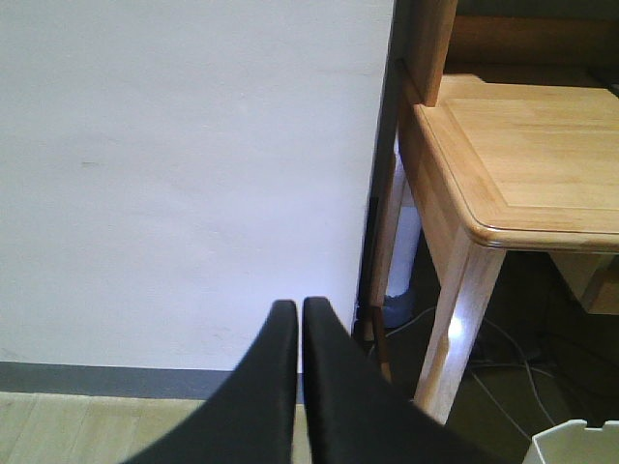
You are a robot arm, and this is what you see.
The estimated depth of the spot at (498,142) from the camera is 61.1 centimeters.
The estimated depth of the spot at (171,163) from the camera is 76.5 centimeters.
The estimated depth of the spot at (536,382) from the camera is 121.3 centimeters.
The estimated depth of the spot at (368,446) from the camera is 6.1 centimeters.
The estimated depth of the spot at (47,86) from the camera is 69.6 centimeters.
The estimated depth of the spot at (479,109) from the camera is 69.6 centimeters.
